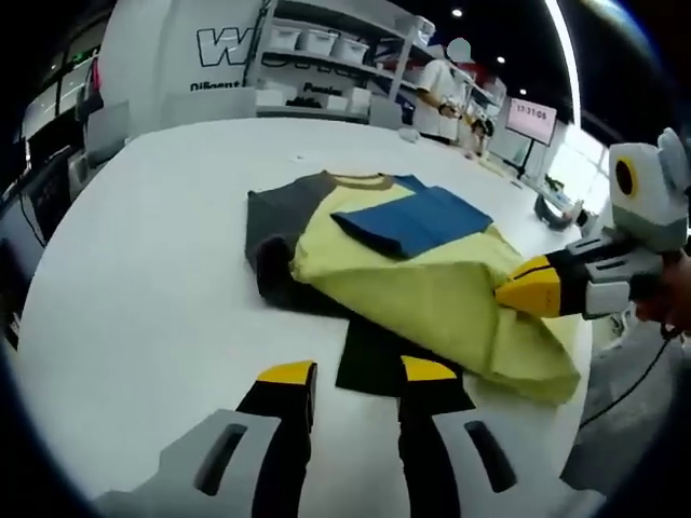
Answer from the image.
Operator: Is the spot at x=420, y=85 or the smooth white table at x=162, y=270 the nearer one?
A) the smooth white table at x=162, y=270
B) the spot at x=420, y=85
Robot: A
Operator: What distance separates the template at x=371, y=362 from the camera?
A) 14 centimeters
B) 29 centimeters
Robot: A
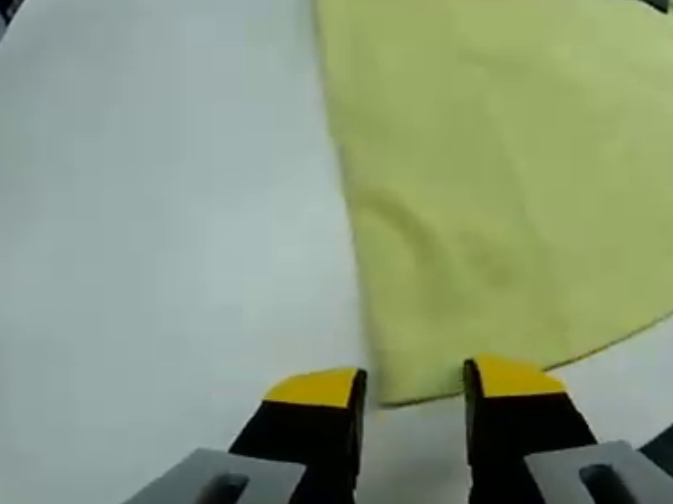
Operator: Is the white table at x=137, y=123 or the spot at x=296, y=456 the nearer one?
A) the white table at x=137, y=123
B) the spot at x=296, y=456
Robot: B
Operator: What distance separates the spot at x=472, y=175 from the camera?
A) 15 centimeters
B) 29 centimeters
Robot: A
